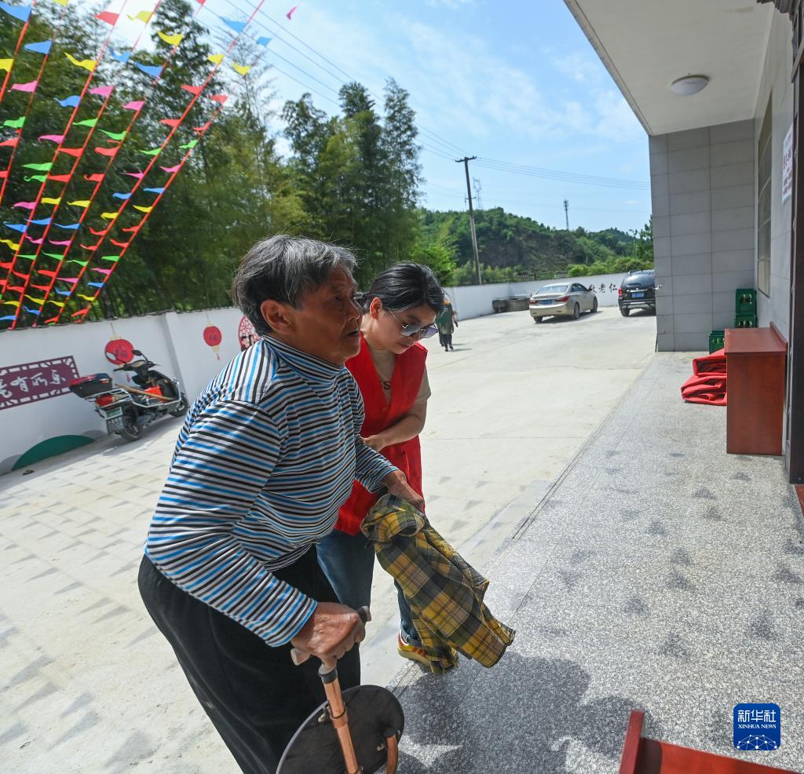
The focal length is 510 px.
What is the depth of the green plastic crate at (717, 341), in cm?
618.4
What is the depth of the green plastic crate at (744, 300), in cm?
628.1
